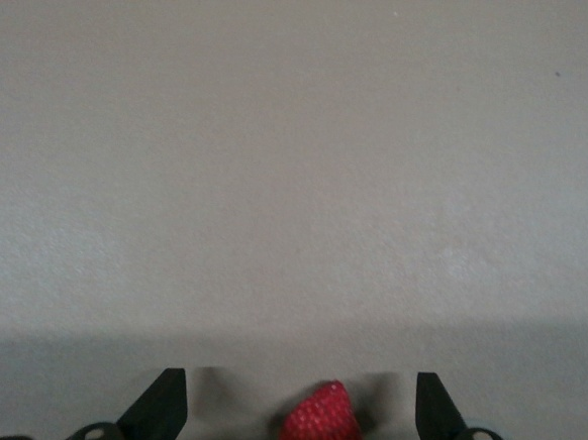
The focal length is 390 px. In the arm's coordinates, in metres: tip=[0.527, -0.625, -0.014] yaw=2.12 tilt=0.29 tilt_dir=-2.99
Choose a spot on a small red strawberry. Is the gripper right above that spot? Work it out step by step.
Small red strawberry: pixel (319, 439)
Going straight down, the gripper lands at: (301, 394)
Gap right in the picture ≈ 0.005 m
Gap up in the picture ≈ -0.010 m
Picture right, in the arm's axes = (cos(yaw), sin(yaw)) = (cos(2.12), sin(2.12)) = (-0.522, 0.853)
Picture up, in the arm's axes = (-sin(yaw), cos(yaw)) = (-0.853, -0.522)
Move = gap right · picture right + gap up · picture up = 0.005 · (-0.522, 0.853) + (-0.010) · (-0.853, -0.522) = (0.006, 0.009) m
Target = tip + move = (0.527, -0.625) + (0.006, 0.009) = (0.533, -0.616) m
Length of the move = √(0.006² + 0.009²) = 0.011 m
Lined up (within 0.02 m)? 0.011 < 0.02, so yes
